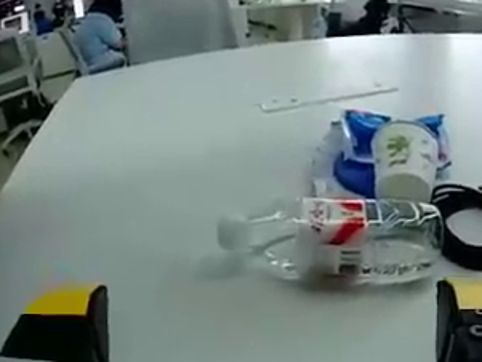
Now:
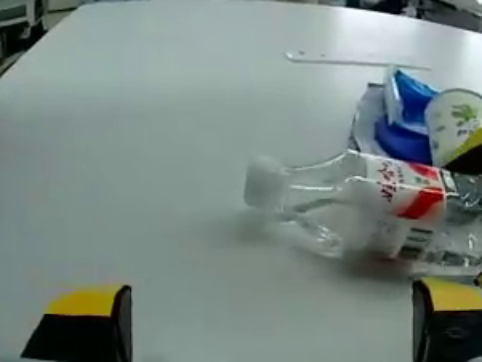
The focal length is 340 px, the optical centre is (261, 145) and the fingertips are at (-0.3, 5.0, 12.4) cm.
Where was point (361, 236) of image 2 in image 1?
[306, 262]
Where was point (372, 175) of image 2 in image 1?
[305, 216]
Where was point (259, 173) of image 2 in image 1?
[226, 225]
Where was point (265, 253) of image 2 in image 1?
[238, 285]
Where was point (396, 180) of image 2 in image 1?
[324, 217]
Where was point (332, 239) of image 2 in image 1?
[289, 266]
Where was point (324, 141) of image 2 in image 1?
[286, 185]
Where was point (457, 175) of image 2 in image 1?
[383, 202]
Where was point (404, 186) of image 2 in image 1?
[330, 221]
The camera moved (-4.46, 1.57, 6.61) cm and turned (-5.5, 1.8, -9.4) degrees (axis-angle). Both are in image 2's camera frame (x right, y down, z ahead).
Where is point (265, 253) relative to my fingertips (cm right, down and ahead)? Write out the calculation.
In image 1: (238, 285)
Lens distortion: too large to triangulate
Estimated depth ~ 19.5 cm
Right of the camera ~ 0.2 cm
Down from the camera ~ 6.5 cm
From the fingertips = (right, down, depth) - fingertips = (0.2, 6.5, 19.5) - (-0.3, 5.0, 12.4) = (0.5, 1.5, 7.1) cm
Would closing now pinch that exact spot? no
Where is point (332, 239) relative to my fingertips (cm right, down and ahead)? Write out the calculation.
In image 1: (289, 266)
Lens distortion: small
Corrected for the turn = (289, 266) rotated by (5.5, -1.8, 9.4) degrees = (261, 232)
Parallax in x = 261 - 332 = -71 px
Pixels from centre = 261 - 261 = 0 px
Depth = (focal length * move right - pixels from centre * move ahead) / parallax = (340 * (-4.46) - 0 * 6.61) / (-71) = (-1516.4 - 0) / (-71) = -1516.4 / (-71) = 21.4 cm
Right of the camera ~ 4.7 cm
Down from the camera ~ 6.2 cm
From the fingertips = (right, down, depth) - fingertips = (4.7, 6.2, 21.4) - (-0.3, 5.0, 12.4) = (5.0, 1.2, 9.0) cm
Would closing now pinch that exact spot? no
